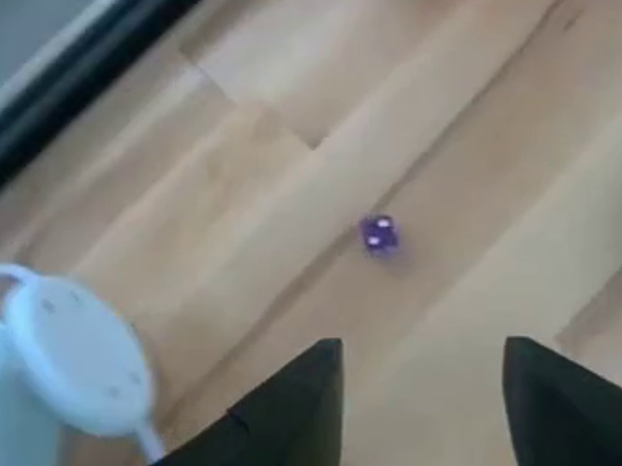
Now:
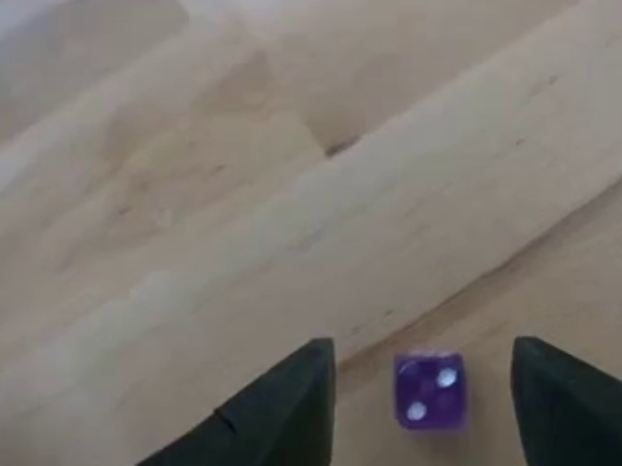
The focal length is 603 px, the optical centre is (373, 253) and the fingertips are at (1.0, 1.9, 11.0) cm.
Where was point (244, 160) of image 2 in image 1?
[274, 160]
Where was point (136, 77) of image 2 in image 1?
[215, 135]
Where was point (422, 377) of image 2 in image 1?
[373, 224]
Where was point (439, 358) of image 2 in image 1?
[380, 217]
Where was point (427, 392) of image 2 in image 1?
[377, 231]
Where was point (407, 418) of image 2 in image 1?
[369, 243]
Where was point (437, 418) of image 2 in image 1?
[384, 243]
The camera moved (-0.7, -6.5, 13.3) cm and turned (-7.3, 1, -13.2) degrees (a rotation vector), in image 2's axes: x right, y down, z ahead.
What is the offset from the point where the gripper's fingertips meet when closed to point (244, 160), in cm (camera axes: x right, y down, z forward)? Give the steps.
In image 1: (274, 160)
Lens distortion: small
With the camera's turn undone = (274, 160) rotated by (7.3, -1, 13.2) degrees = (294, 57)
Disparity in y = 57 - 160 = -103 px
Pixels from centre = 57 - 253 = -196 px
Depth = (focal length * move down - pixels from centre * move ahead) / disparity = (603 * (-6.5) - (-196) * 13.3) / (-103) = (-3919.5 - (-2606.8)) / (-103) = -1312.7 / (-103) = 12.7 cm
Right of the camera = (x - centre x) * depth / focal length = (244 - 373) * 12.7 / 603 = -2.7 cm
Down from the camera = (y - centre y) * depth / focal length = (160 - 253) * 12.7 / 603 = -2.0 cm
Offset = (right, down, depth) - fingertips = (-2.7, -2.0, 12.7) - (1.0, 1.9, 11.0) = (-3.7, -3.9, 1.7) cm
Between the fingers? no
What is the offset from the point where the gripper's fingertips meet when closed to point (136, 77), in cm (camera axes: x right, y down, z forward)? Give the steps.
In image 1: (215, 135)
Lens distortion: small
With the camera's turn undone = (215, 135) rotated by (7.3, -1, 13.2) degrees = (239, 16)
Disparity in x = 239 - 136 = 103 px
Pixels from centre = 239 - 373 = -134 px
Depth = (focal length * move right - pixels from centre * move ahead) / disparity = (603 * (-0.7) - (-134) * 13.3) / 103 = (-422.1 - (-1782.2)) / 103 = 1360.1 / 103 = 13.2 cm
Right of the camera = (x - centre x) * depth / focal length = (136 - 373) * 13.2 / 603 = -5.2 cm
Down from the camera = (y - centre y) * depth / focal length = (77 - 253) * 13.2 / 603 = -3.9 cm
Offset = (right, down, depth) - fingertips = (-5.2, -3.9, 13.2) - (1.0, 1.9, 11.0) = (-6.2, -5.8, 2.2) cm
Between the fingers? no
